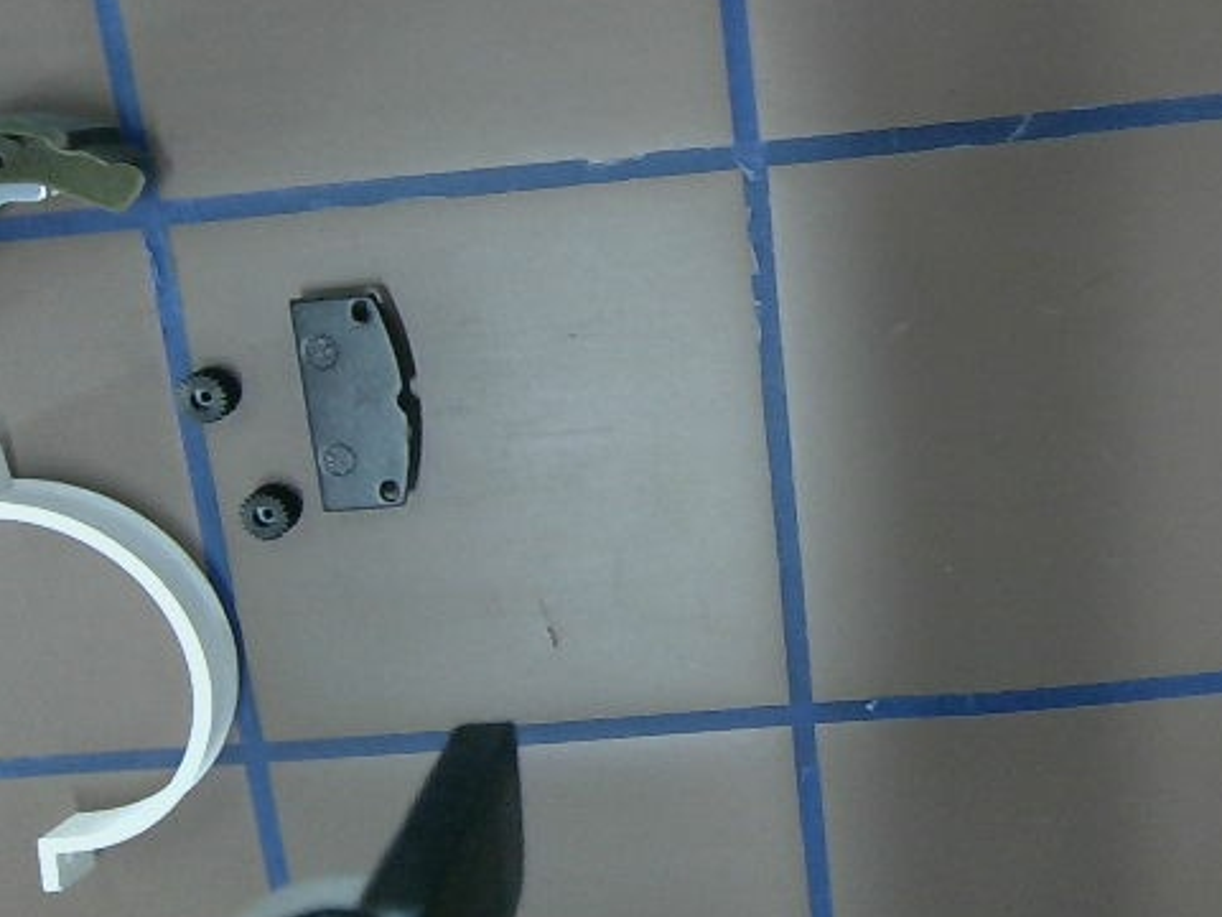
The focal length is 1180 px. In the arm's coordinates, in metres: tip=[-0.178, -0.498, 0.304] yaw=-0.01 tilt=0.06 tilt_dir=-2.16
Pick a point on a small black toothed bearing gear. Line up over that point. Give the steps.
Small black toothed bearing gear: pixel (271, 510)
Where the gripper would land: (840, 335)
Offset right in the picture ≈ -0.234 m
Offset up in the picture ≈ -0.068 m
Picture right, in the arm's axes = (cos(yaw), sin(yaw)) = (cos(-0.01), sin(-0.01)) = (1.000, -0.010)
Picture up, in the arm's axes = (-sin(yaw), cos(yaw)) = (0.010, 1.000)
Move = offset right × picture right + offset up × picture up = -0.234 × (1.000, -0.010) + (-0.068) × (0.010, 1.000) = (-0.235, -0.066) m
Goal = tip + move = (-0.178, -0.498) + (-0.235, -0.066) = (-0.413, -0.564) m
Length of the move = √((-0.235)² + (-0.066)²) = 0.244 m
Lined up before moving (within 0.02 m)? 0.244 ≥ 0.02, so no
